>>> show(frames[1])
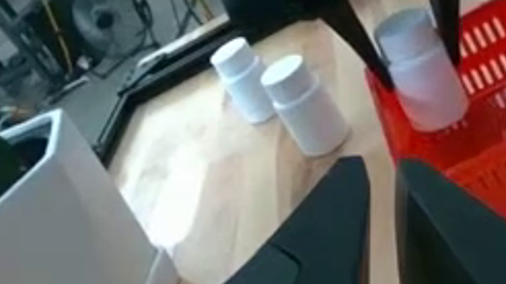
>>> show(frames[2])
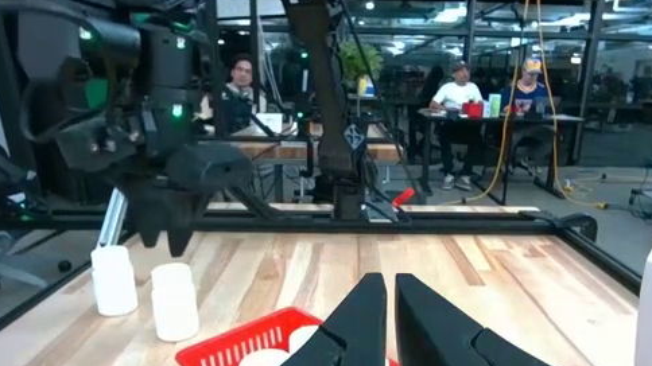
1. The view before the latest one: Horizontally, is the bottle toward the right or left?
right
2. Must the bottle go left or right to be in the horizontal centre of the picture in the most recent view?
right
